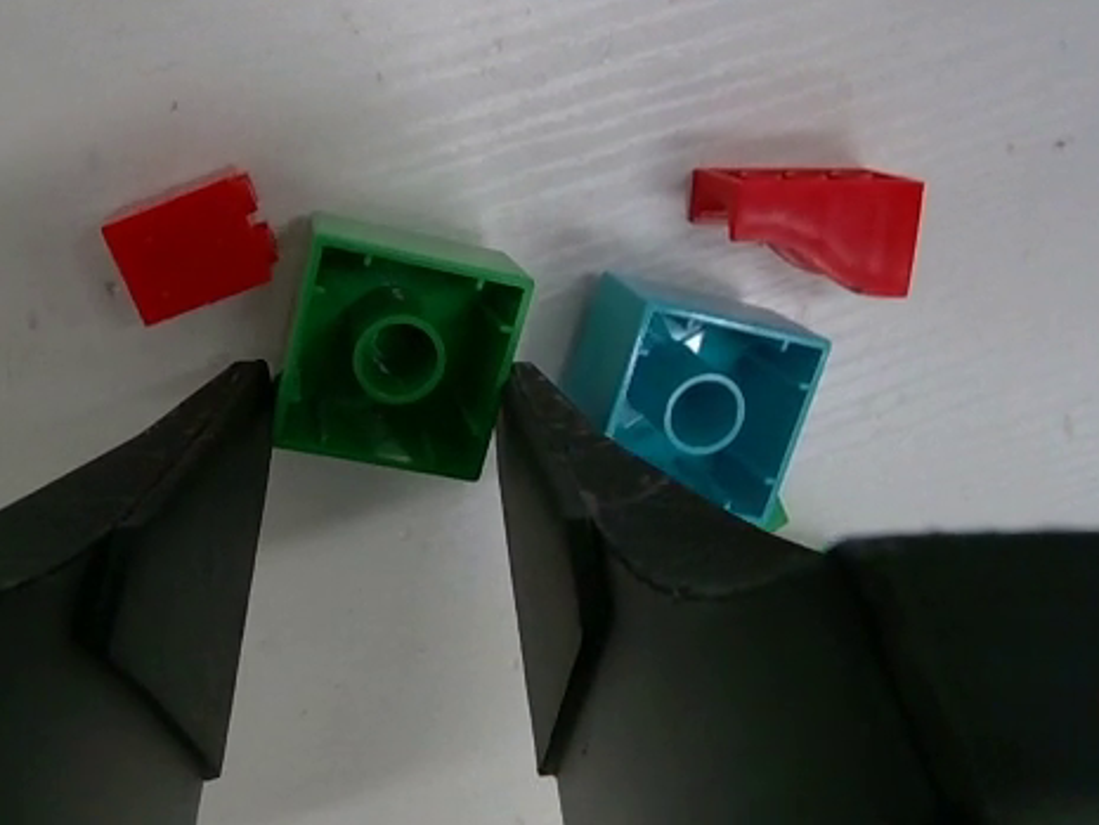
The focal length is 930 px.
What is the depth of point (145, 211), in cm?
12.9
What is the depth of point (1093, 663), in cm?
3.0
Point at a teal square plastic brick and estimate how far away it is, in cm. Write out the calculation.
Position in the image: (698, 384)
Endpoints: (574, 349), (799, 431)
Size in the image = sqrt((799 - 574)^2 + (431 - 349)^2) = 239 px
True size ≈ 3.7 cm
Depth = focal length * true size / size in the image = 930 * 3.7 / 239 = 14.4 cm
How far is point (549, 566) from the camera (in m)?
0.088
